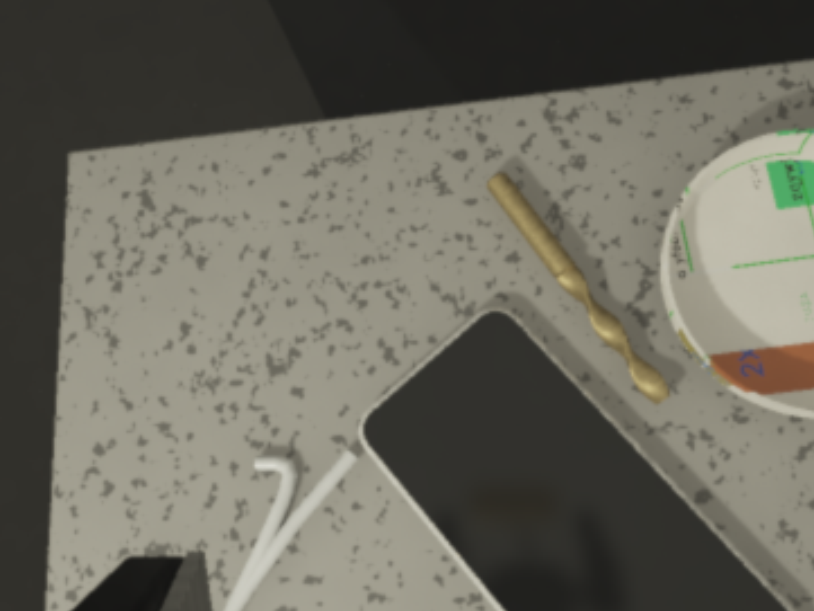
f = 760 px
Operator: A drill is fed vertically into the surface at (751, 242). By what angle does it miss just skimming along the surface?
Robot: 90°.
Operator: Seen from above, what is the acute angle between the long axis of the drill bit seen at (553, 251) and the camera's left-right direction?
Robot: 57°.
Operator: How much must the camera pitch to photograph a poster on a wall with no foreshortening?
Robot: 74°.
